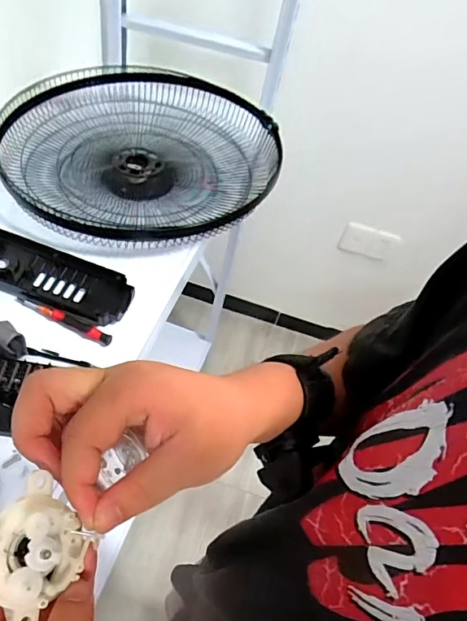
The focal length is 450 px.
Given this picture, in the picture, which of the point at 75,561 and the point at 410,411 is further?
the point at 410,411

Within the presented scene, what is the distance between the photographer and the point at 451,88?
1.313m

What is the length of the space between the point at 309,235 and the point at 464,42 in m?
0.605

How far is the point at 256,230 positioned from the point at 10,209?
1.003m

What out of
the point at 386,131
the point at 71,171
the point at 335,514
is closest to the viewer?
the point at 335,514

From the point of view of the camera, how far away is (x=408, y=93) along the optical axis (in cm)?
132.4

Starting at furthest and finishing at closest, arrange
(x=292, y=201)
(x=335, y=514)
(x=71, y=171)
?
1. (x=292, y=201)
2. (x=71, y=171)
3. (x=335, y=514)

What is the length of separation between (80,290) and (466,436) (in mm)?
599

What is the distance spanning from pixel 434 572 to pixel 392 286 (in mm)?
1630

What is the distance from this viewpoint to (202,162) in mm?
951

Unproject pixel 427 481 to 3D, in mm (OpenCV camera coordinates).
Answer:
(88, 81, 212)

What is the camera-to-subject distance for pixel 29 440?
19.1cm

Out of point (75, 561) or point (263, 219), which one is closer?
point (75, 561)

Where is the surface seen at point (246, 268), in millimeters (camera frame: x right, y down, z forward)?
(30, -120, 1772)

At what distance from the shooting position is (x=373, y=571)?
21.1cm

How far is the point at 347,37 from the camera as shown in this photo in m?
1.192

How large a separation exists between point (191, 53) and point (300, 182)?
20.15 inches

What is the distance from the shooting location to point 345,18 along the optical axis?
115.5 centimetres

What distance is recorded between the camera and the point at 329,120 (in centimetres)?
136.9

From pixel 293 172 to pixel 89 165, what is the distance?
795mm

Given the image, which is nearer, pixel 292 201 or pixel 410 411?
pixel 410 411

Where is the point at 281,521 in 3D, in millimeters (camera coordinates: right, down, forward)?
(36, 159, 320)

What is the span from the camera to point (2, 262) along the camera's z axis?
70.3 centimetres
